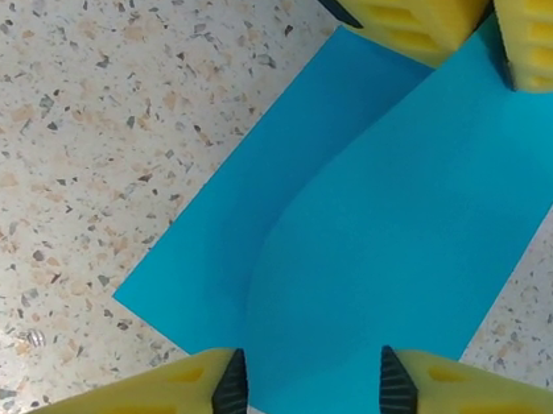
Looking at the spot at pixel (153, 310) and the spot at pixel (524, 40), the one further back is the spot at pixel (153, 310).
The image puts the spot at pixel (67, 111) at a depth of 13 centimetres.
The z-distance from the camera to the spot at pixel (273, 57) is 15 centimetres.
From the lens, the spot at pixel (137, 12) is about 14 centimetres away.
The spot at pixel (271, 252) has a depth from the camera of 14 centimetres.
